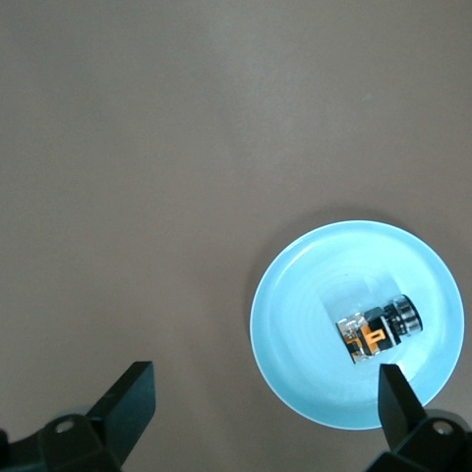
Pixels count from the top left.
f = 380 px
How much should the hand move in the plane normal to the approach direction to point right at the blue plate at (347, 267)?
Right 6.1 centimetres, up 2.2 centimetres.

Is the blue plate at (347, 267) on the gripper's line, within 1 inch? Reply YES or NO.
NO.

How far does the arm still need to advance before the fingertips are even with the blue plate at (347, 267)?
18.1 centimetres.

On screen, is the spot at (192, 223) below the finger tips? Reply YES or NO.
NO.

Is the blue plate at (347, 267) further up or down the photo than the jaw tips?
Up.

